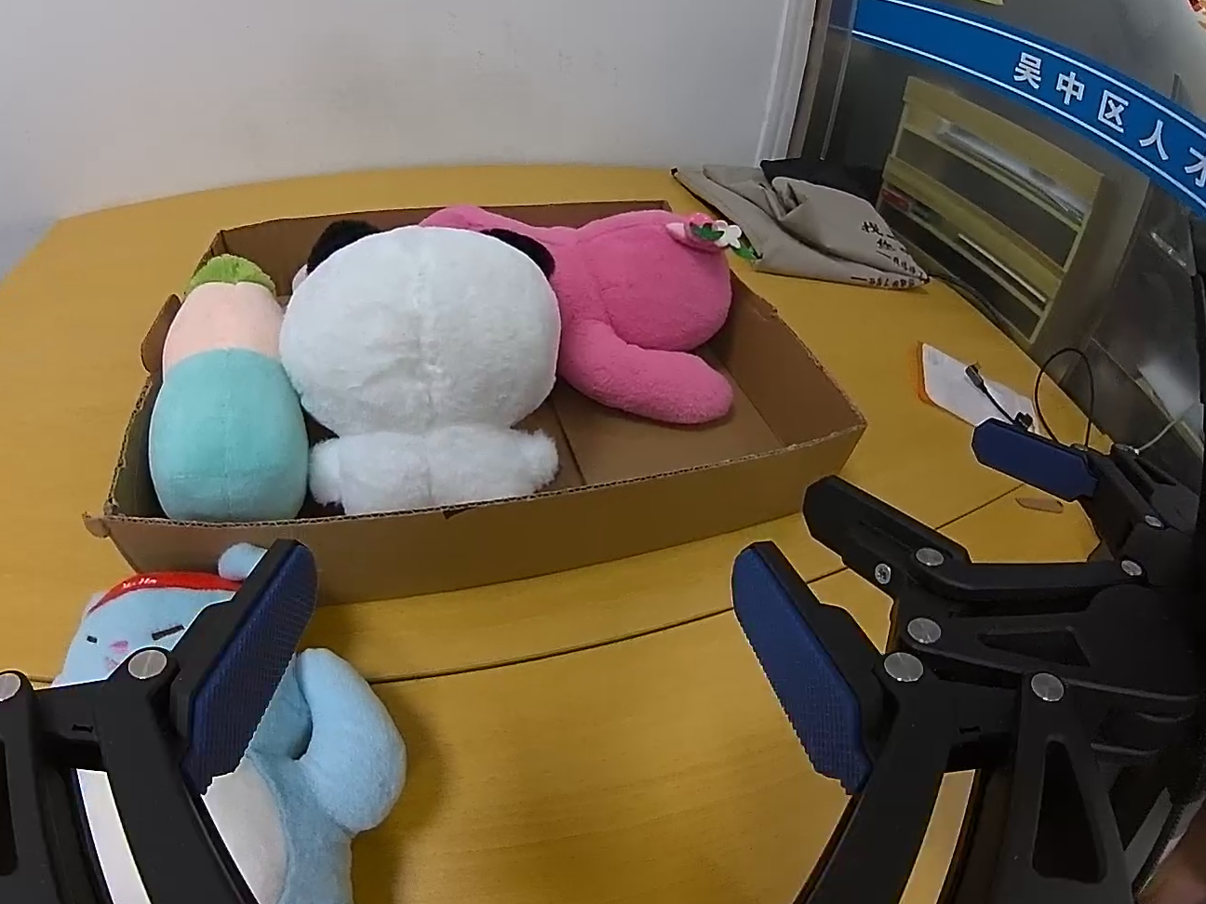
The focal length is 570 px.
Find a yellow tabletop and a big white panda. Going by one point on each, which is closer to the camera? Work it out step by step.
Yellow tabletop: at (580, 787), depth ≈ 22.7 cm
Big white panda: at (431, 359), depth ≈ 27.2 cm
Depths: 22.7 < 27.2
Answer: yellow tabletop
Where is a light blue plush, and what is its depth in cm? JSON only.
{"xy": [319, 759], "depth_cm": 18.2}
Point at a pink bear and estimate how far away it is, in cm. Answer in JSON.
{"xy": [626, 312], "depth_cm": 42.1}
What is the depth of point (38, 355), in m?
0.433
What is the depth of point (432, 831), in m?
0.203
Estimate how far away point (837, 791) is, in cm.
21.6
